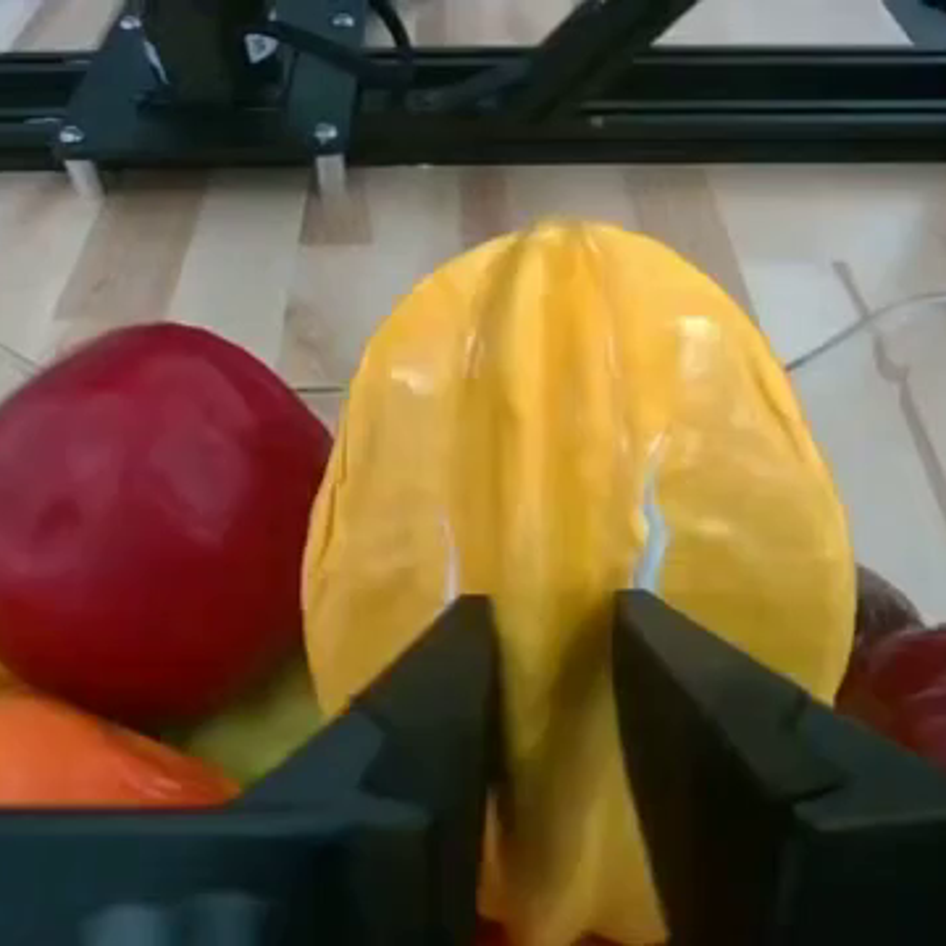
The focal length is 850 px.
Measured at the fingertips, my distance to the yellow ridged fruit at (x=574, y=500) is 2.1 cm.
